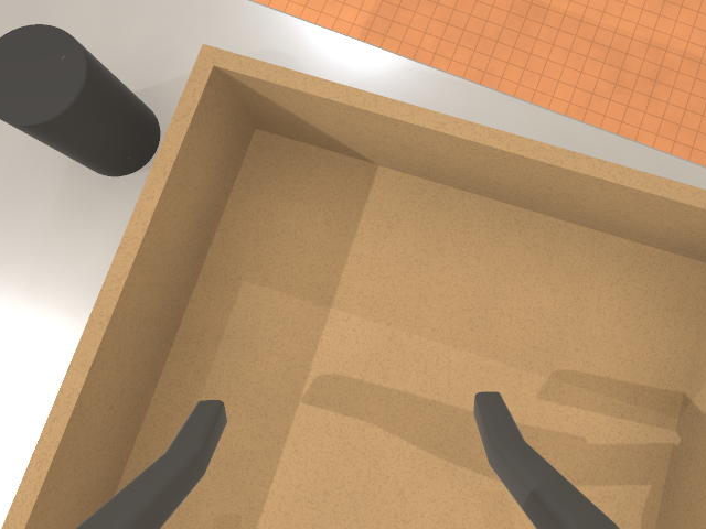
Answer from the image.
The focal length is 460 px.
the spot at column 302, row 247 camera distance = 201 mm
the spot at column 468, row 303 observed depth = 191 mm
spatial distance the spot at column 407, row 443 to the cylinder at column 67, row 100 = 176 mm
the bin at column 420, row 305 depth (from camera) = 192 mm
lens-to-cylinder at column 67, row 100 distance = 166 mm
